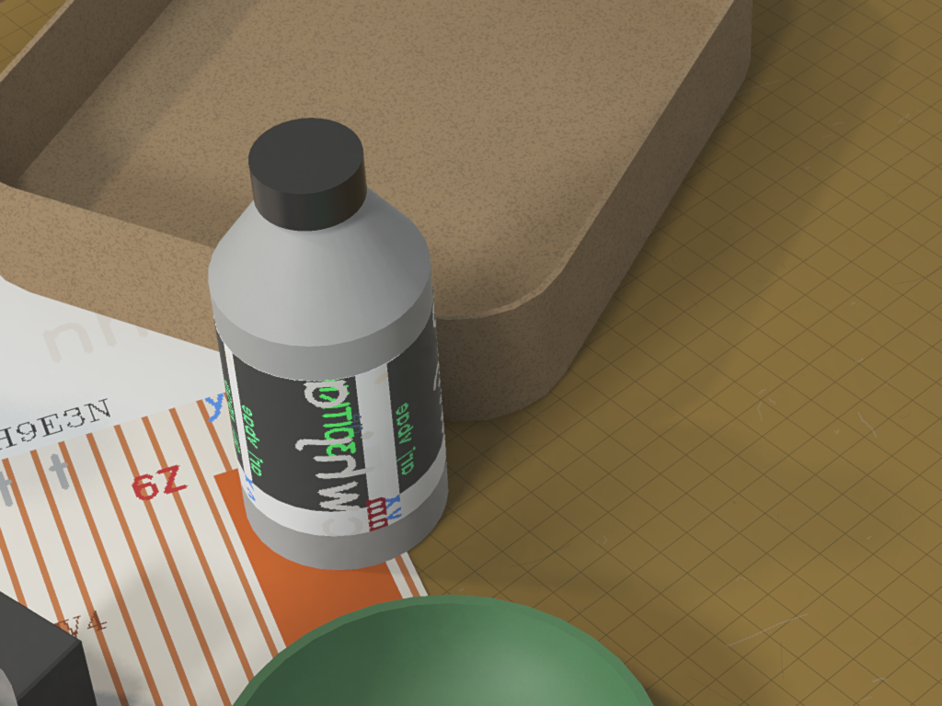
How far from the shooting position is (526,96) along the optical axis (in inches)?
35.41

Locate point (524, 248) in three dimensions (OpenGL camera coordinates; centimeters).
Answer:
(1.7, 3.3, -84.7)

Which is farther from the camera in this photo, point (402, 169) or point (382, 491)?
point (402, 169)

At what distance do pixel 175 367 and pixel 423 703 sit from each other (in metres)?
0.159

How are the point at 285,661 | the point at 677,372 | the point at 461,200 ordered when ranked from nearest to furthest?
1. the point at 285,661
2. the point at 677,372
3. the point at 461,200

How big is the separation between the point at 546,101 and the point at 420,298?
206mm

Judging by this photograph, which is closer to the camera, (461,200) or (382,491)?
(382,491)

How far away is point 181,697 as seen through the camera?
2.399 feet

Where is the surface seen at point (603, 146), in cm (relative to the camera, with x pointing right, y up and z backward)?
(4.4, 6.8, -88.0)

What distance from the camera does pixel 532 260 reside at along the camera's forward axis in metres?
0.843

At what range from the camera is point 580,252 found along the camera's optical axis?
2.600 ft

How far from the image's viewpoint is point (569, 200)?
33.93 inches

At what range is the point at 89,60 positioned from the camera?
904 mm

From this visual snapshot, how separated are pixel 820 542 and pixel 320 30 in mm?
283

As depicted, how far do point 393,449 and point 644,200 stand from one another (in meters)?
0.150

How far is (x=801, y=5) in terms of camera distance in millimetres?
935

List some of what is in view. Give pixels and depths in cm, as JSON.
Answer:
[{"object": "bottle", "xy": [329, 356], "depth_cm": 69.8}]

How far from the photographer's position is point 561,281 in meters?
0.783
